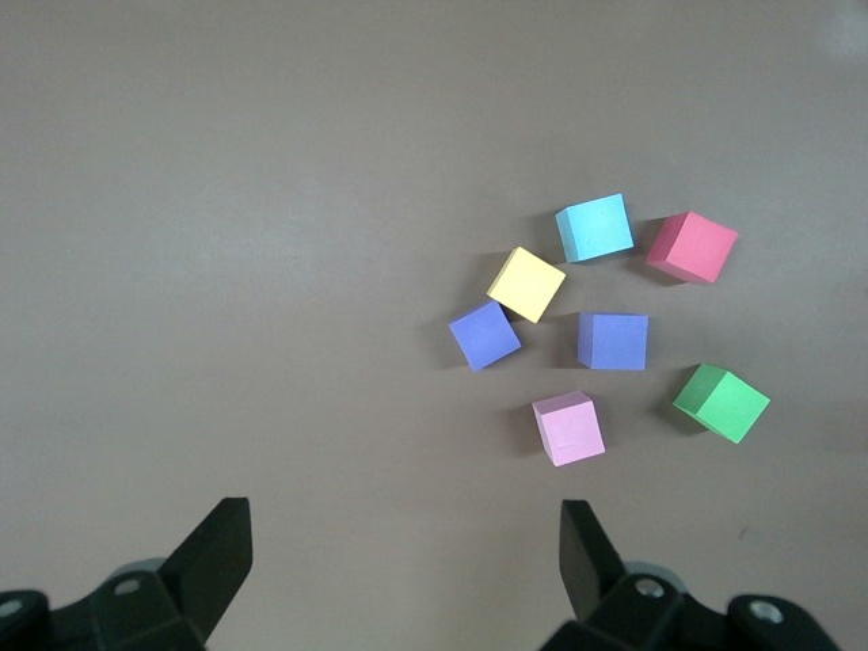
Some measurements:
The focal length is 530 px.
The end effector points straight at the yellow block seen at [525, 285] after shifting 10.5 centimetres to the right and 7.6 centimetres up.
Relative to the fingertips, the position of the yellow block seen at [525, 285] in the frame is higher.
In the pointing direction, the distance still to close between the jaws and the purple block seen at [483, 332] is 42.2 centimetres.
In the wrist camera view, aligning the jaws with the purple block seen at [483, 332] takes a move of 5.9 centimetres to the right and 2.3 centimetres up.
